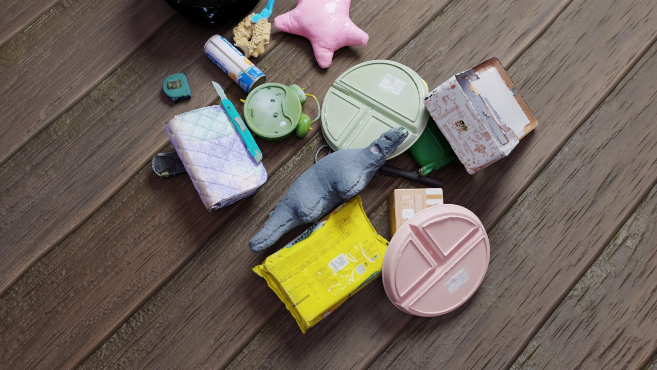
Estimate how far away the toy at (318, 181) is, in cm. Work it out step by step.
Edge pixels: (248, 242), (404, 141)
True span ≈ 35.0 cm
Span in pixels = √((404 - 248)² + (242 - 141)²) = 186 px
Focal length ≈ 470 px
Depth = focal length · true span / span in pixels = 470 · 35.0 / 186 = 88.4 cm
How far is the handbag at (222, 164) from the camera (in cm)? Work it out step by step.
Edge pixels: (193, 110), (240, 199)
True span ≈ 19.7 cm
Span in pixels = √((240 - 193)² + (199 - 110)²) = 101 px
Depth = focal length · true span / span in pixels = 470 · 19.7 / 101 = 91.7 cm
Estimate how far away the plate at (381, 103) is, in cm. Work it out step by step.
Edge pixels: (320, 114), (429, 114)
True span ≈ 21.9 cm
Span in pixels = 429 - 320 = 109 px
Depth = focal length · true span / span in pixels = 470 · 21.9 / 109 = 94.4 cm
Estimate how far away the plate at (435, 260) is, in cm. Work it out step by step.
Edge pixels: (436, 205), (435, 316)
True span ≈ 20.8 cm
Span in pixels = √((436 - 435)² + (316 - 205)²) = 111 px
Depth = focal length · true span / span in pixels = 470 · 20.8 / 111 = 88.1 cm
